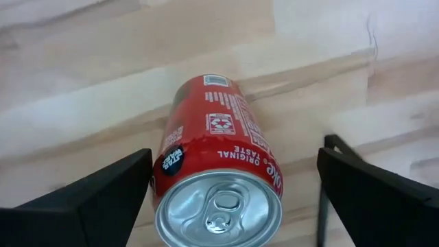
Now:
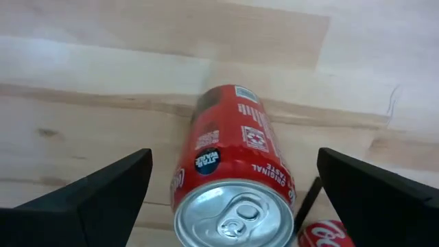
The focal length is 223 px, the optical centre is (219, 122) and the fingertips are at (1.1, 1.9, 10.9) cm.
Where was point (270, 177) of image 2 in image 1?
[240, 160]
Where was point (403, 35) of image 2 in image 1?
out of view
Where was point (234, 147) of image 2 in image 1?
[197, 138]
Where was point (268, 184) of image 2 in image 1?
[240, 167]
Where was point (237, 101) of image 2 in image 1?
[204, 91]
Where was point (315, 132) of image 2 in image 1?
[303, 93]
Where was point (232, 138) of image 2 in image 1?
[196, 130]
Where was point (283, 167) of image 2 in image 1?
[255, 144]
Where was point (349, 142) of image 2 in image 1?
[343, 90]
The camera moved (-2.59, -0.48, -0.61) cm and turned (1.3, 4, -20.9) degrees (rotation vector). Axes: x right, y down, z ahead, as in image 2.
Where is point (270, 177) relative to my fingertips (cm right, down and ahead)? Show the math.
Same point in image 1: (240, 160)
Lens distortion: small
Corrected for the turn = (240, 160) rotated by (-1.3, -4, 20.9) degrees = (209, 167)
Parallax in x = 209 − 270 = -61 px
Pixels from centre = 209 − 219 = -10 px
Depth = (focal length × move right − pixels from centre × move ahead) ÷ parallax = (223 × (-2.59) − (-10) × (-0.61)) ÷ (-61) = (-577.57 − 6.1) ÷ (-61) = -583.67 ÷ (-61) = 9.6 cm
Right of the camera = (x − centre x) × depth ÷ focal length = (270 − 219) × 9.6 ÷ 223 = 2.2 cm
Down from the camera = (y − centre y) × depth ÷ focal length = (177 − 122) × 9.6 ÷ 223 = 2.4 cm
From the fingertips = (right, down, depth) − fingertips = (2.2, 2.4, 9.6) − (1.1, 1.9, 10.9) = (1.1, 0.5, -1.3) cm
Between the fingers? yes
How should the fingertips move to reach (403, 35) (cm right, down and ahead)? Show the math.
Same point in image 1: out of view, so can't triangulate
Depth ≈ 17.8 cm
Right of the camera ≈ 14.9 cm
Down from the camera ≈ -7.0 cm
From the fingertips = (right, down, depth) − fingertips = (14.9, -7.0, 17.8) − (1.1, 1.9, 10.9) = (13.8, -8.9, 6.9) cm
Between the fingers? no
